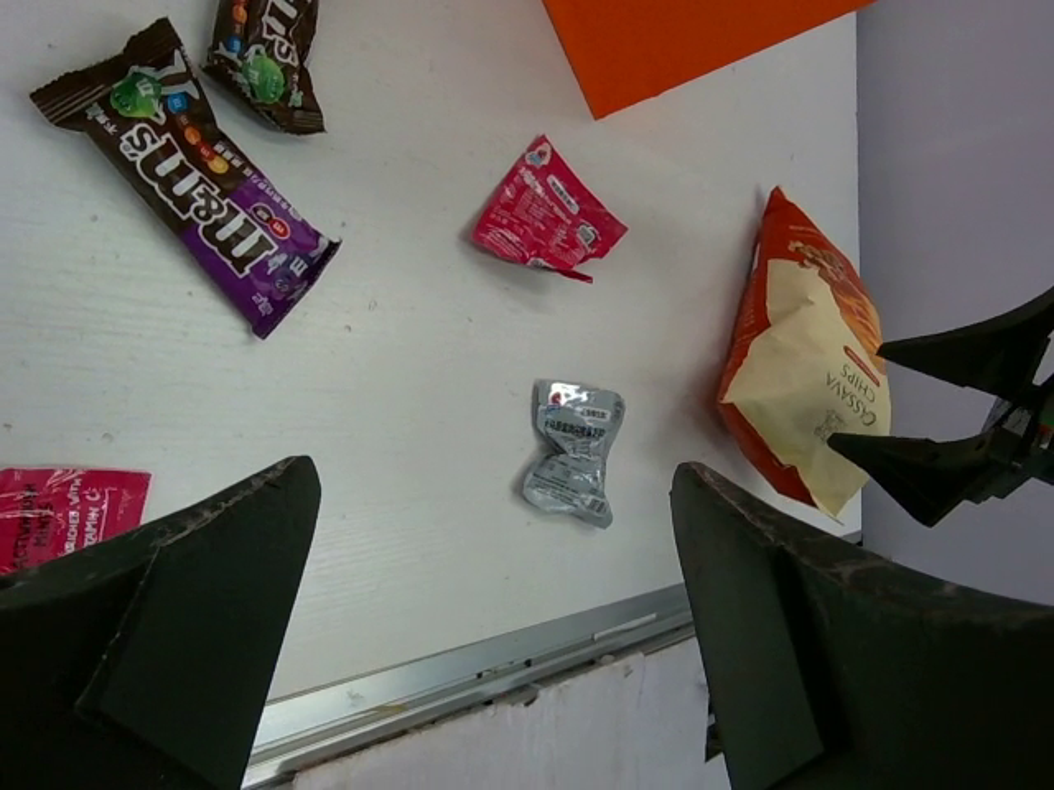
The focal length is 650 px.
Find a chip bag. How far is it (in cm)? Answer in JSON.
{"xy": [802, 379], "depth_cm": 49.0}
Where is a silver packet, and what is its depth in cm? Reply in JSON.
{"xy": [577, 418], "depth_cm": 43.8}
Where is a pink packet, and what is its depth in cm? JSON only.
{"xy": [56, 511], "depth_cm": 25.4}
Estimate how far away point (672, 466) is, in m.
0.53
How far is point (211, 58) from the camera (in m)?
0.28
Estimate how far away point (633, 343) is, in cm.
49.9
